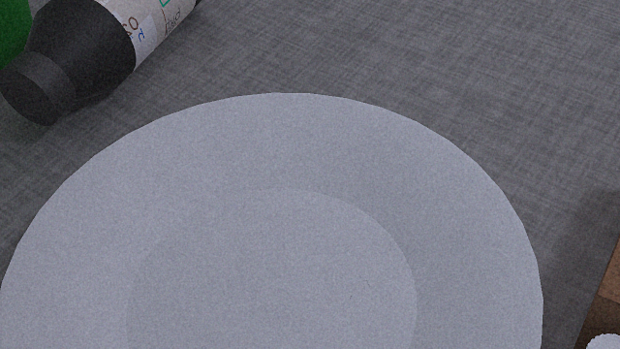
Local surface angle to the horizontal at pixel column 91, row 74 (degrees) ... 85
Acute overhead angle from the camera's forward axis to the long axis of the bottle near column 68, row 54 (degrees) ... 29
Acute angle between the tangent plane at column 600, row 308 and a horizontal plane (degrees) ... 90
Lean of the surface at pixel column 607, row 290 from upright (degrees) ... 90
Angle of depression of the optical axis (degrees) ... 48
